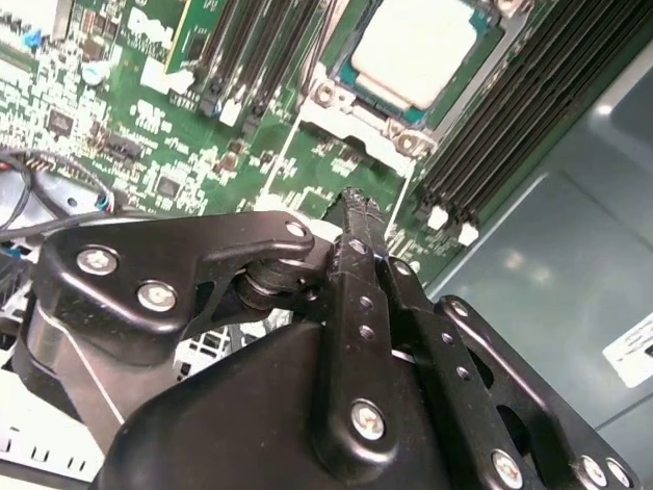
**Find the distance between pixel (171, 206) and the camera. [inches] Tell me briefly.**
Measured from the camera, pixel (171, 206) is 9.0in away.

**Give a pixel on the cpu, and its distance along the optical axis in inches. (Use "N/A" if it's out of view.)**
(420, 48), 6.9in

